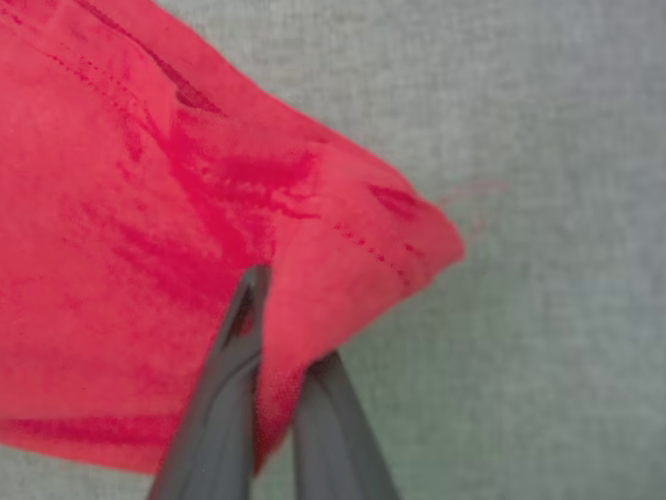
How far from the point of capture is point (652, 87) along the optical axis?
12.5 cm

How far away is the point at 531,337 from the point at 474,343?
0.01m

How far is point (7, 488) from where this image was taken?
127mm

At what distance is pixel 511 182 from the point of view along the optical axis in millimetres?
128

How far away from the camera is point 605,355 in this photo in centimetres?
12.6

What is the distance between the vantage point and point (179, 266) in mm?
124

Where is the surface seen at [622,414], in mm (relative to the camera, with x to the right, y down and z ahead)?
(74, 42, 126)

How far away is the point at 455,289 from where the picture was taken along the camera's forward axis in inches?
5.02

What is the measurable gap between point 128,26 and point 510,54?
105 mm

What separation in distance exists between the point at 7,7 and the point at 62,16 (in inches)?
0.74

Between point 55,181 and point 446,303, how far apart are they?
0.380 feet

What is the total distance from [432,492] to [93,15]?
0.534 ft

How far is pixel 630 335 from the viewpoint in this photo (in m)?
0.13

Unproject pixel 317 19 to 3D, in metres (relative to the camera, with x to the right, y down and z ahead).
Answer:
(-0.004, -0.063, 0.125)

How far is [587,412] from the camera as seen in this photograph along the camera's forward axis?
0.13m

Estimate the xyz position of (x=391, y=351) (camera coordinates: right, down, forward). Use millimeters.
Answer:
(15, 27, 127)

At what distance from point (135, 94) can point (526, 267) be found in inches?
4.57

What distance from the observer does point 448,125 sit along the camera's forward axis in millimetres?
126
